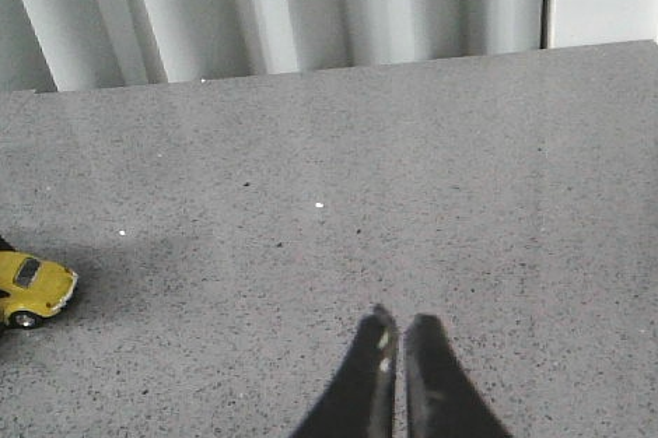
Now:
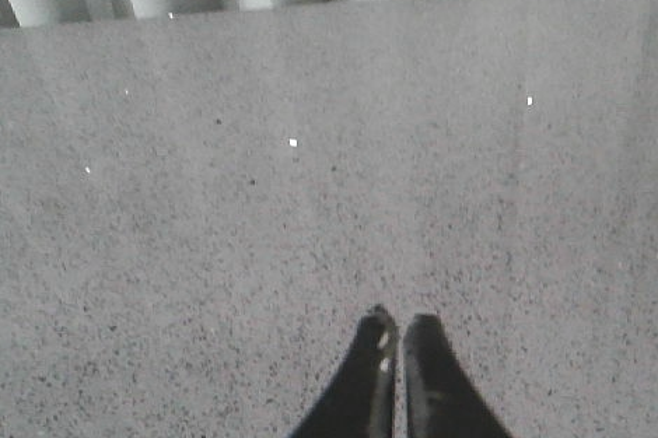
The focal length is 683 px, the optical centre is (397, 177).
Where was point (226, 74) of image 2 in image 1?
[254, 138]
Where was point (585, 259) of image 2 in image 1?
[608, 325]
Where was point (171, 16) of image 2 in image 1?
[202, 80]
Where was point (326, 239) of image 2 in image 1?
[352, 303]
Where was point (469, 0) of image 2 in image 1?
[489, 64]
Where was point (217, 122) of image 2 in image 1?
[246, 185]
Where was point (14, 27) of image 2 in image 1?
[53, 92]
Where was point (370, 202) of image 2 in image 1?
[394, 265]
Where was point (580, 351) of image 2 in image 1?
[605, 420]
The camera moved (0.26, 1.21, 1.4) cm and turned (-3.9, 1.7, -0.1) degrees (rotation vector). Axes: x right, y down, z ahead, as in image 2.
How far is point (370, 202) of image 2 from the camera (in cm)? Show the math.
In image 1: (394, 265)
Lens distortion: small
Without the rotation = (394, 265) rotated by (3.9, -1.7, 0.1) degrees = (374, 218)
Disparity in y = 218 - 202 = 16 px
Pixels from centre = 218 - 177 = 41 px
Depth = (focal length * move down - pixels from centre * move ahead) / disparity = (683 * 1.21 - 41 * 1.4) / 16 = (826.43 - 57.4) / 16 = 769.03 / 16 = 48.1 cm
